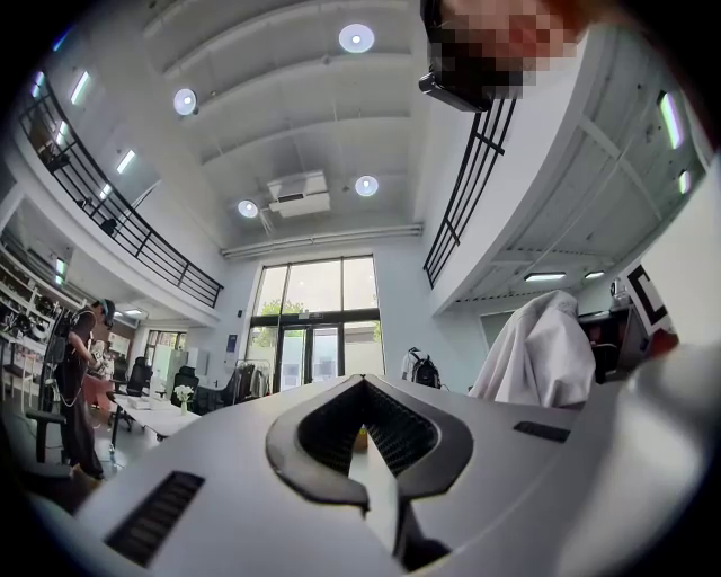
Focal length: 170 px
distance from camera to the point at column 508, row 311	3.8 m
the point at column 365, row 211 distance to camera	5.4 m
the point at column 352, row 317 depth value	4.3 m
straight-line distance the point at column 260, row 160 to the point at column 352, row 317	5.0 m
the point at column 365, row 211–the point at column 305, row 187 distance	2.4 m
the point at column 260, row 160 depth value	3.6 m
